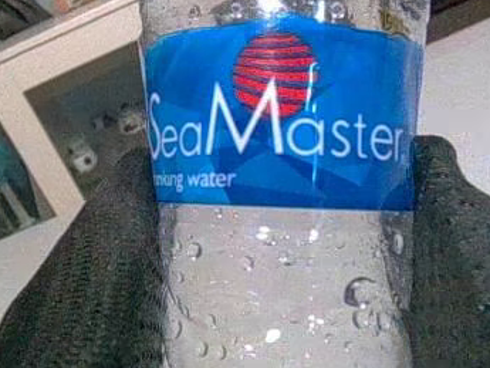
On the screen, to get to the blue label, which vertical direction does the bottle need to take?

Down.

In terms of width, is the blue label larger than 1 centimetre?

Yes.

